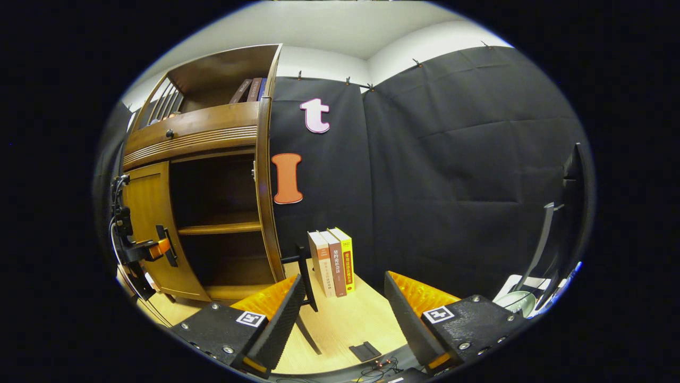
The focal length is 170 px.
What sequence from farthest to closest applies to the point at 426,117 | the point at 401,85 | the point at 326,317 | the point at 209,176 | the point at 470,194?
the point at 401,85, the point at 426,117, the point at 209,176, the point at 470,194, the point at 326,317

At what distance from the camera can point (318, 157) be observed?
41.20 inches

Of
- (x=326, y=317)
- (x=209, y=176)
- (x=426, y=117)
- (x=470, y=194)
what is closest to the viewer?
(x=326, y=317)

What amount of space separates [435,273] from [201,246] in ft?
4.12

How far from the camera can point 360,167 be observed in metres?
1.17

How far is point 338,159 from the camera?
1.10 meters

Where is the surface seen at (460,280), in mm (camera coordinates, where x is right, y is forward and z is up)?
(574, 574, -464)

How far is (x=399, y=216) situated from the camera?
990 mm

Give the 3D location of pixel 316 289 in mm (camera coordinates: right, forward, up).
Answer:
(-109, 635, -469)

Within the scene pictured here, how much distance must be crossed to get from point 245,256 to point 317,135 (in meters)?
0.94

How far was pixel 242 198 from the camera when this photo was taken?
740 mm

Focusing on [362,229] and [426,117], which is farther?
[362,229]

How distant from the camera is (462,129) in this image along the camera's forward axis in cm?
58.3

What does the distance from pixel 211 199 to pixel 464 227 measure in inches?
47.86

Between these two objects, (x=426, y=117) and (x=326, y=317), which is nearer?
(x=326, y=317)

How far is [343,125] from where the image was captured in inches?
44.23

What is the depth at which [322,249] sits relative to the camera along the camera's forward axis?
20.95 inches

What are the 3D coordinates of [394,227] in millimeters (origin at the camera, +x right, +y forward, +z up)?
(343, 1037, -236)

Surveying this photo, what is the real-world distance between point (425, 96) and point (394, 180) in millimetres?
636

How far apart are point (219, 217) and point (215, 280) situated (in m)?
0.32

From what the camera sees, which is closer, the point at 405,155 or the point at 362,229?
the point at 405,155

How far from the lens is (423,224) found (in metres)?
0.83

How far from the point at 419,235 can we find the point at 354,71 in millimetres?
2240
